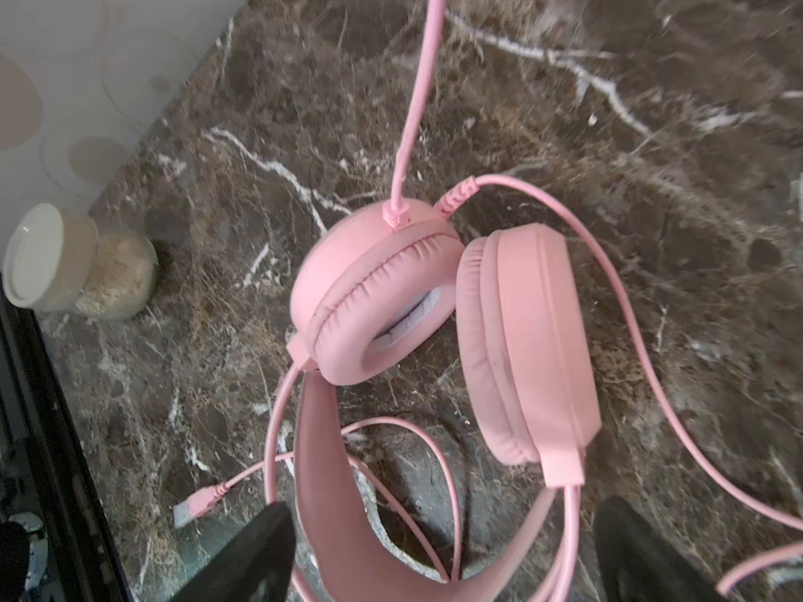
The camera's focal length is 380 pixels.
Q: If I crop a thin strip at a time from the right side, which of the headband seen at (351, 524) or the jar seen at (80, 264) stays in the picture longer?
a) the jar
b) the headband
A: a
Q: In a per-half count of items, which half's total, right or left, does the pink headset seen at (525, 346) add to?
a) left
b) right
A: b
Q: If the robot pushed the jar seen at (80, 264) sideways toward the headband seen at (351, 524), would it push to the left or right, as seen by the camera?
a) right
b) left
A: a
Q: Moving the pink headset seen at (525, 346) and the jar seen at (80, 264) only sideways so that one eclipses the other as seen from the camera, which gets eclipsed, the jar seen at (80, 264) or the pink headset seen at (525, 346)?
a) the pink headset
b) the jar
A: b
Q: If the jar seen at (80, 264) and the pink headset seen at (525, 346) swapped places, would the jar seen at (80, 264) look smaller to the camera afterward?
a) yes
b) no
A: b
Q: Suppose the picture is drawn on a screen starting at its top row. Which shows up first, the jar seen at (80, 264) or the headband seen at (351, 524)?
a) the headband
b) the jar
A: b
